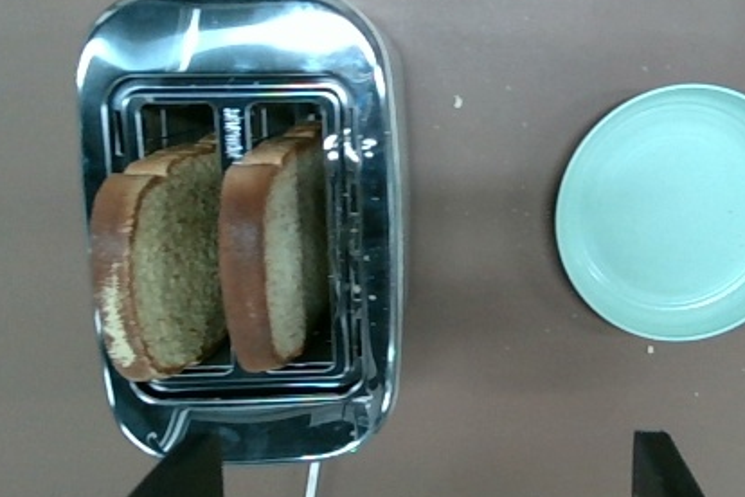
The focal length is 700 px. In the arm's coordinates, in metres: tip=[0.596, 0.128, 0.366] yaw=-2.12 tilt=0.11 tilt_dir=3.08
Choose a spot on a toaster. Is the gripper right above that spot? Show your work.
Toaster: pixel (206, 56)
Spot straight below the gripper: (433, 172)
Error right in the picture ≈ -0.106 m
Error up in the picture ≈ 0.091 m
Picture right, in the arm's axes = (cos(yaw), sin(yaw)) = (cos(-2.12), sin(-2.12)) = (-0.522, -0.853)
Picture up, in the arm's axes = (-sin(yaw), cos(yaw)) = (0.853, -0.522)
Move = error right * picture right + error up * picture up = -0.106 * (-0.522, -0.853) + 0.091 * (0.853, -0.522) = (0.133, 0.043) m
Target = tip + move = (0.596, 0.128) + (0.133, 0.043) = (0.729, 0.171) m
Distance to move = sqrt(0.133^2 + 0.043^2) = 0.140 m
Lined up (within 0.02 m)? 0.140 >= 0.02, so no
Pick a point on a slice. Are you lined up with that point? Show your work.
Slice: pixel (157, 209)
Spot straight below the gripper: (433, 172)
Error right in the picture ≈ -0.125 m
Error up in the picture ≈ 0.023 m (measured parallel to the ground, though from here the point appears below the landing spot)
Picture right, in the arm's axes = (cos(yaw), sin(yaw)) = (cos(-2.12), sin(-2.12)) = (-0.522, -0.853)
Picture up, in the arm's axes = (-sin(yaw), cos(yaw)) = (0.853, -0.522)
Move = error right * picture right + error up * picture up = -0.125 * (-0.522, -0.853) + 0.023 * (0.853, -0.522) = (0.085, 0.095) m
Target = tip + move = (0.596, 0.128) + (0.085, 0.095) = (0.681, 0.223) m
Distance to move = sqrt(0.085^2 + 0.095^2) = 0.127 m
Lined up (within 0.02 m)? 0.127 >= 0.02, so no
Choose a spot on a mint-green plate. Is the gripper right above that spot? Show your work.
Mint-green plate: pixel (686, 191)
Spot straight below the gripper: (433, 172)
Error right in the picture ≈ 0.195 m
Error up in the picture ≈ -0.020 m
Picture right, in the arm's axes = (cos(yaw), sin(yaw)) = (cos(-2.12), sin(-2.12)) = (-0.522, -0.853)
Picture up, in the arm's axes = (-sin(yaw), cos(yaw)) = (0.853, -0.522)
Move = error right * picture right + error up * picture up = 0.195 * (-0.522, -0.853) + (-0.020) * (0.853, -0.522) = (-0.119, -0.156) m
Target = tip + move = (0.596, 0.128) + (-0.119, -0.156) = (0.477, -0.028) m
Distance to move = sqrt((-0.119)^2 + (-0.156)^2) = 0.196 m
Lined up (within 0.02 m)? 0.196 >= 0.02, so no
